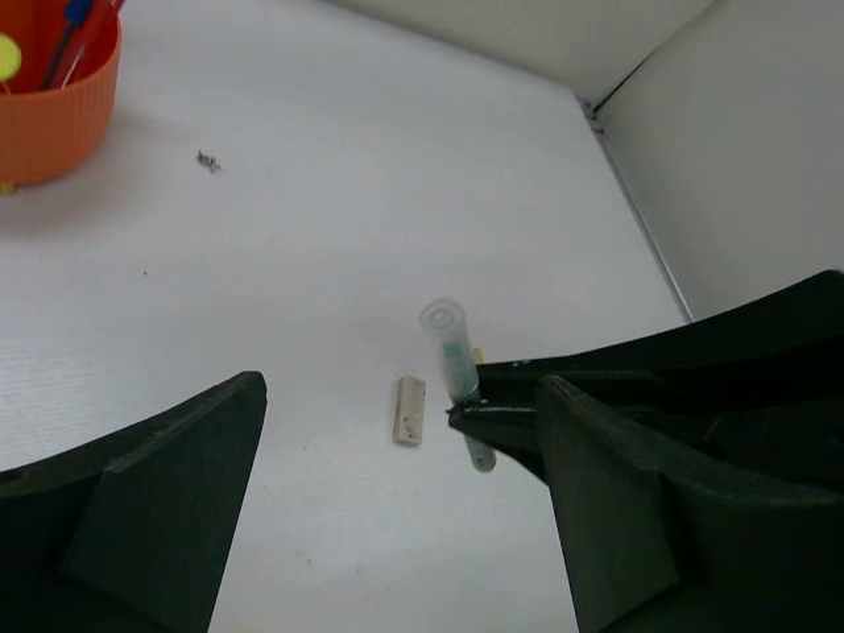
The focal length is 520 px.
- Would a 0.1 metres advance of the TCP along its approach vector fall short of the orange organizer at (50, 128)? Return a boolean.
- True
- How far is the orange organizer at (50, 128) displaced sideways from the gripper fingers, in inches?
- Left by 8.0 inches
